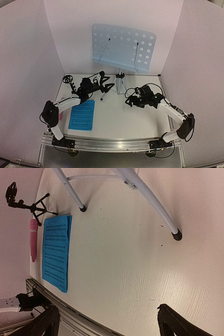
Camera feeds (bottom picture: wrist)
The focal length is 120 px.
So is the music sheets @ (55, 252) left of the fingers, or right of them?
Left, no doubt.
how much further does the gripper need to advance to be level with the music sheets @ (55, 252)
The music sheets @ (55, 252): 36.0 centimeters.
